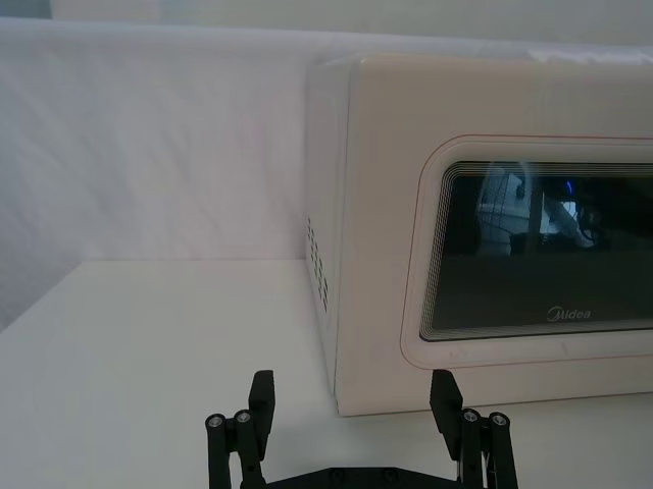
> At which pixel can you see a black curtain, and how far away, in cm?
I can't find the black curtain in this picture.
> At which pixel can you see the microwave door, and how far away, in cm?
column 531, row 256, 27 cm
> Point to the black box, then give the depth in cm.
There isn't a black box in this view.
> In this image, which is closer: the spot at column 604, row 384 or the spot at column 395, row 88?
The spot at column 395, row 88.
